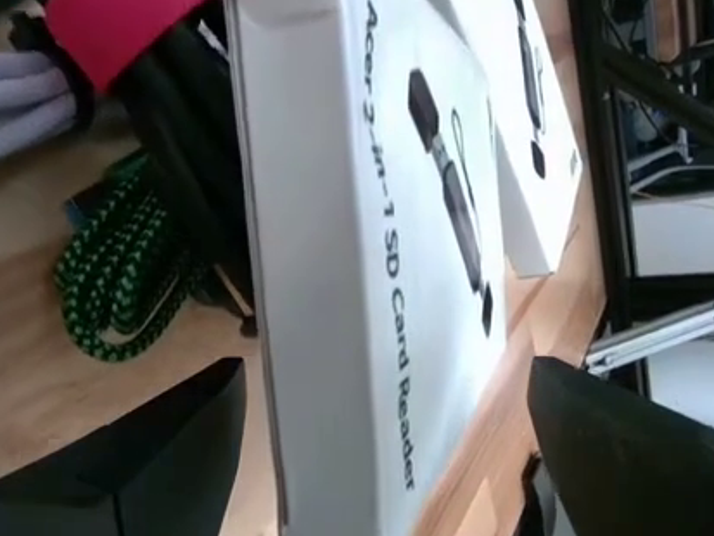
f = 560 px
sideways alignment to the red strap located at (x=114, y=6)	2 in to the left
